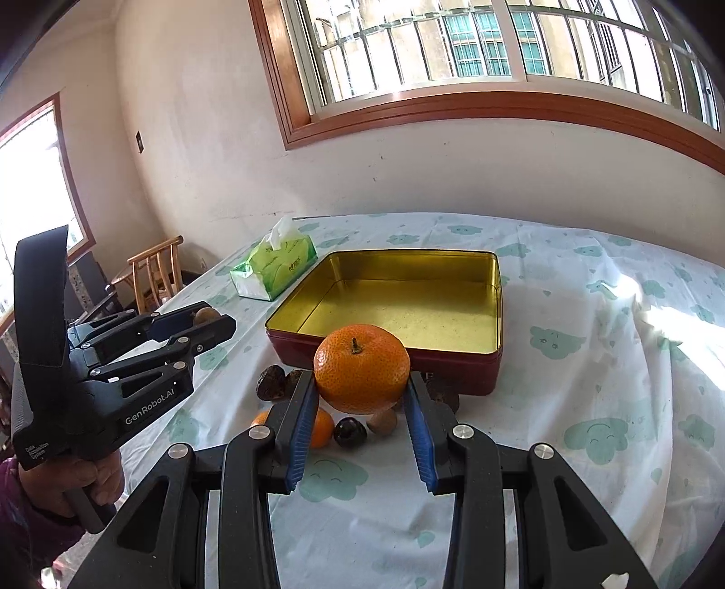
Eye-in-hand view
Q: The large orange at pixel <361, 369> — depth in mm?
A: 104
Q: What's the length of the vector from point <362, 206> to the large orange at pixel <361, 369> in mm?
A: 815
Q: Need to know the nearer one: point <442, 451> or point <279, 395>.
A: point <442, 451>
